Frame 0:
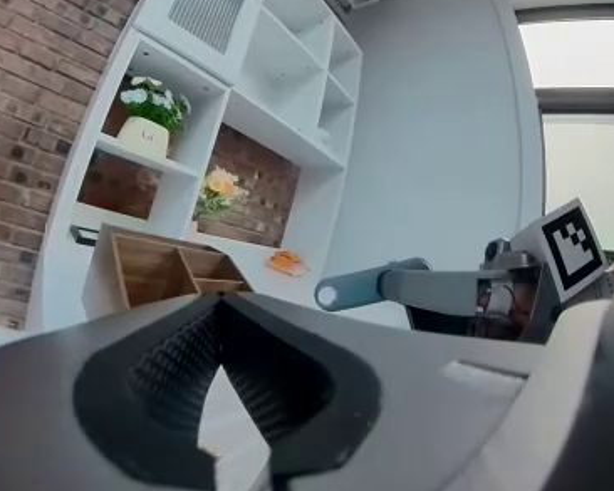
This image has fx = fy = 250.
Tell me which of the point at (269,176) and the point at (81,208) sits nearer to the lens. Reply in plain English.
Checking the point at (269,176) against the point at (81,208), the one with less depth is the point at (81,208).
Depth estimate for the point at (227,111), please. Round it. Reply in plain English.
Looking through the camera, the point at (227,111) is about 72 centimeters away.
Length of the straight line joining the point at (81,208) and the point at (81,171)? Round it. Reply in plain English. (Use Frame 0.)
The actual distance between the point at (81,208) and the point at (81,171) is close to 26 centimeters.
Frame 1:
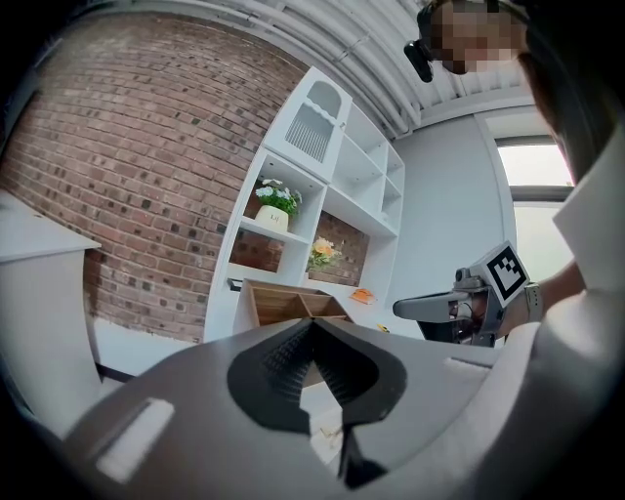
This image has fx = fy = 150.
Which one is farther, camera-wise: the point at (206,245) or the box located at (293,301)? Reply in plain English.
Of the point at (206,245) and the box located at (293,301), the camera is farther from the point at (206,245).
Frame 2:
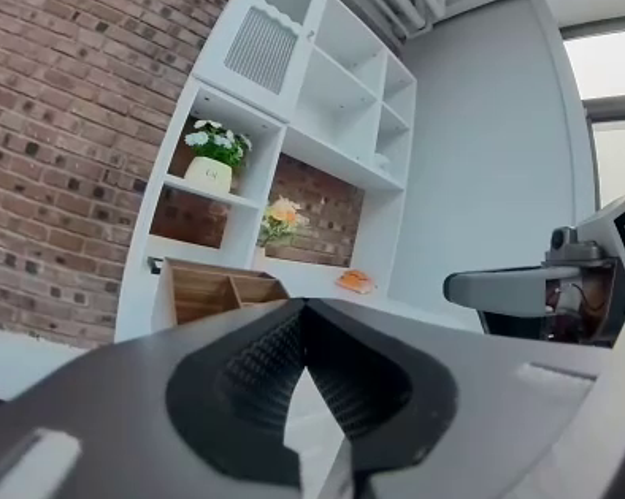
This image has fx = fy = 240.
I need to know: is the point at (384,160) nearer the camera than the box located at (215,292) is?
No.
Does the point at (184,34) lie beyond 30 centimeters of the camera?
Yes.
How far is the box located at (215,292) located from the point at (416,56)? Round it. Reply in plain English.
Measured point to point, the box located at (215,292) and the point at (416,56) are 209 centimeters apart.
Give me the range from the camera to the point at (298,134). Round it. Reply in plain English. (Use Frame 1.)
The camera sees the point at (298,134) at a depth of 49 centimeters.
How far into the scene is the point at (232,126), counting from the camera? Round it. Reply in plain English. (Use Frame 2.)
Relative to the camera, the point at (232,126) sits at a depth of 66 centimeters.
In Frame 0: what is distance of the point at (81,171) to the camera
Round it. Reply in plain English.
The distance from the camera to the point at (81,171) is 33 centimeters.
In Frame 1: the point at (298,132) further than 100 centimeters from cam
No.
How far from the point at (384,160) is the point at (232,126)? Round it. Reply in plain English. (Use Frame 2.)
The distance of the point at (232,126) from the point at (384,160) is about 72 centimeters.
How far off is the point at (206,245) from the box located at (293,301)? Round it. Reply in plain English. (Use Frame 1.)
The vector from the box located at (293,301) to the point at (206,245) has a length of 59 centimeters.
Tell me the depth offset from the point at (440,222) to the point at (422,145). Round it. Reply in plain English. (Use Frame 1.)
Seen from the camera, the point at (422,145) lies further off than the point at (440,222) by about 23 centimeters.
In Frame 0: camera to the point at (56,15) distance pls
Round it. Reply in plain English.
The z-distance from the camera to the point at (56,15) is 27 centimeters.
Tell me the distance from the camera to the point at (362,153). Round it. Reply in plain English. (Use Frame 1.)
By my estimate, the point at (362,153) is 72 centimeters from the camera.
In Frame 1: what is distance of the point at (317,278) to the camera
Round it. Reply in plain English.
Looking through the camera, the point at (317,278) is about 99 centimeters away.
